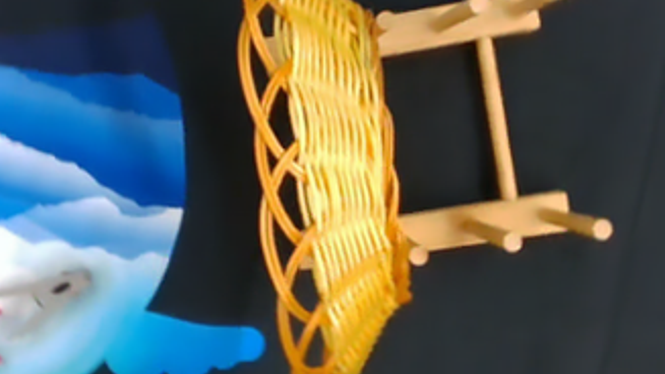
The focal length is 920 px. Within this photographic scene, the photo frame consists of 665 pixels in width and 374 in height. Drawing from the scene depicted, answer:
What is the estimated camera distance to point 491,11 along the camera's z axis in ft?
1.668

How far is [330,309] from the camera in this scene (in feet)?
1.151

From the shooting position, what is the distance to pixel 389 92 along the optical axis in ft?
1.734

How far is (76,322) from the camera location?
0.525 meters

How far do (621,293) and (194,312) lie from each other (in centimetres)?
25.1

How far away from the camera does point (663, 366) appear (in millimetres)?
553

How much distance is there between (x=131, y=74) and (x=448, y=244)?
0.205 m

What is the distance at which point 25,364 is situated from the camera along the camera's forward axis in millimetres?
525

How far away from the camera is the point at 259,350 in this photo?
21.03 inches

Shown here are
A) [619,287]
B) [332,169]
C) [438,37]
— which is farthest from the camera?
[619,287]

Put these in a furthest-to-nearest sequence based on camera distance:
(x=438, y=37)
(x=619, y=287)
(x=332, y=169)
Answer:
(x=619, y=287)
(x=438, y=37)
(x=332, y=169)

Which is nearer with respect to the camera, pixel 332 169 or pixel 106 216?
pixel 332 169

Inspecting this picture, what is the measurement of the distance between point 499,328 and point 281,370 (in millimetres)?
130

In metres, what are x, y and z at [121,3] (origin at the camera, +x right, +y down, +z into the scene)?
(-0.119, -0.104, 0.514)

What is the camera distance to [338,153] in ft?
1.124

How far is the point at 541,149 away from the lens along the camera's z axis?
538 millimetres

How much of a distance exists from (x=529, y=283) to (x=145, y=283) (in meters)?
0.224

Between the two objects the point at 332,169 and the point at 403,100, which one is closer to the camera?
the point at 332,169

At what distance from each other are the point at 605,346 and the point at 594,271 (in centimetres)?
4.5

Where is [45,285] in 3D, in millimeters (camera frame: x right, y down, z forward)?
(-163, 56, 520)

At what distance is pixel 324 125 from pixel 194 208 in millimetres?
204

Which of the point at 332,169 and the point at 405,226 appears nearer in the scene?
the point at 332,169

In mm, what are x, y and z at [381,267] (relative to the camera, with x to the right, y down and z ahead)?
(20, 32, 371)
